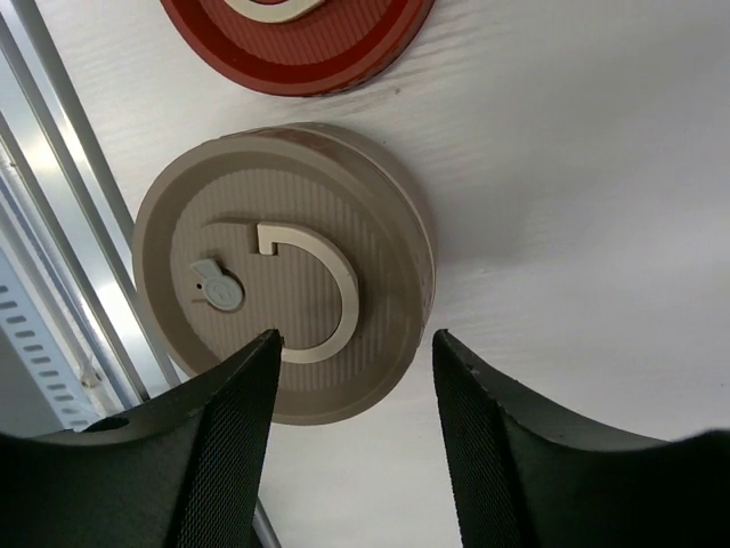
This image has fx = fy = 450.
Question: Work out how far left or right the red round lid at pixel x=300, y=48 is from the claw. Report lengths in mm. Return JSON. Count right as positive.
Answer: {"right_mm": -22}

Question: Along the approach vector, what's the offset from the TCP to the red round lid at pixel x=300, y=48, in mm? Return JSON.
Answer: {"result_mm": 103}

